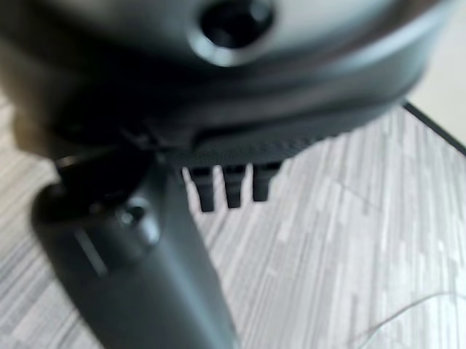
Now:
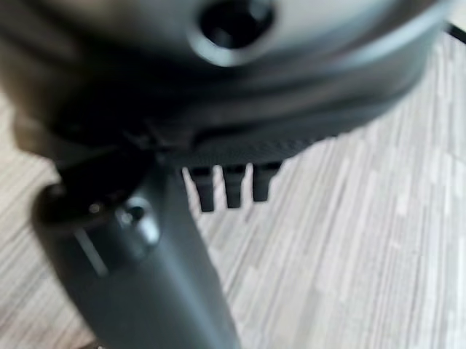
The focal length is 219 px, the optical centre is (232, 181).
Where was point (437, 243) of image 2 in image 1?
[314, 269]
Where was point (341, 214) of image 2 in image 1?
[220, 242]
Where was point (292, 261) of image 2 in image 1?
hidden
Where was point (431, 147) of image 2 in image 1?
[322, 176]
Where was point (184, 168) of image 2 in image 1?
on the gripper
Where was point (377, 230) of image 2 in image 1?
[256, 257]
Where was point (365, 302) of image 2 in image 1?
hidden
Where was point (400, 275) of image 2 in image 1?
[272, 304]
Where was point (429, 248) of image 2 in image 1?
[306, 274]
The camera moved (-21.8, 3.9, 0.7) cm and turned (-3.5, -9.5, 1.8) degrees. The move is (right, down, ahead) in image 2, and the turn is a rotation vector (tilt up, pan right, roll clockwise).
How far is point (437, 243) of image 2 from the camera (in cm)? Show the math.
In image 1: (314, 269)
Lens distortion: small
Corrected for the turn = (314, 269) rotated by (3.5, 9.5, -1.8) degrees = (359, 257)
Parallax in x = 359 - 437 = -78 px
Pixels from centre = 359 - 232 = 127 px
Depth = (focal length · move right - pixels from centre · move ahead) / parallax = (219 · (-21.8) - 127 · 0.7) / (-78) = (-4774.2 - 88.9) / (-78) = -4863.1 / (-78) = 62.3 cm
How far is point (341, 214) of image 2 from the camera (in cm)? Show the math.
In image 1: (220, 242)
Lens distortion: small
Corrected for the turn = (220, 242) rotated by (3.5, 9.5, -1.8) degrees = (258, 228)
Parallax in x = 258 - 341 = -83 px
Pixels from centre = 258 - 232 = 26 px
Depth = (focal length · move right - pixels from centre · move ahead) / parallax = (219 · (-21.8) - 26 · 0.7) / (-83) = (-4774.2 - 18.2) / (-83) = -4792.4 / (-83) = 57.7 cm
